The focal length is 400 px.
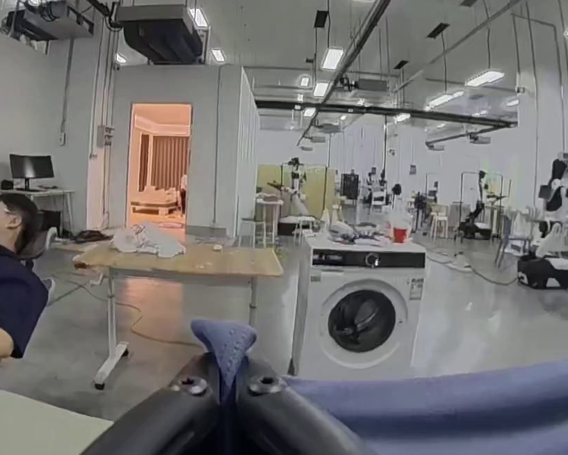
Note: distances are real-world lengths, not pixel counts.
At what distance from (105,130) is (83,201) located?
135.2 cm

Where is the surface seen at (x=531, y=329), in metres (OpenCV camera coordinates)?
(2.227, 0.943, 3.068)

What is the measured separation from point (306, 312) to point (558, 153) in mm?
6552

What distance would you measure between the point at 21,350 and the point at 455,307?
3.754m

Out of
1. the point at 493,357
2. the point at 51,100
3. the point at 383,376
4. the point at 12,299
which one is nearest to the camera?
the point at 12,299

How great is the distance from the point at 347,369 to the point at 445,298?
2537 millimetres

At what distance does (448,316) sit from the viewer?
3488 mm

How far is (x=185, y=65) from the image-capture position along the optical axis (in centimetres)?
644.7

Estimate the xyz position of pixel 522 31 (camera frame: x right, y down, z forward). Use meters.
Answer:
(4.675, -3.498, 6.049)

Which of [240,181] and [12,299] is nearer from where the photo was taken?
[12,299]

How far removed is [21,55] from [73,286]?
3.933 meters

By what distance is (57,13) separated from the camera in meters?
4.501

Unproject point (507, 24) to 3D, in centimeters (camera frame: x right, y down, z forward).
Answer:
(455.0, -376.8, 631.8)

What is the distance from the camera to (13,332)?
0.936 meters

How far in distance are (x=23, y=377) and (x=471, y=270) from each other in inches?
214.48

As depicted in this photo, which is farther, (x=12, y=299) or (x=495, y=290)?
(x=495, y=290)

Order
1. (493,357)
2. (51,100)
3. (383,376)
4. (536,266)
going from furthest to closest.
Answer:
(51,100), (536,266), (493,357), (383,376)

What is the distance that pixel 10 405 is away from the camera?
744 mm

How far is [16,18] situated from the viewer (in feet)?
14.505

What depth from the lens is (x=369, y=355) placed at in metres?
1.991

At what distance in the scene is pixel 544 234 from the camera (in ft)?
14.531

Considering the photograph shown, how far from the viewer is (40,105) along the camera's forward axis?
535.9cm

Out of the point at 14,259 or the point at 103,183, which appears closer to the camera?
the point at 14,259
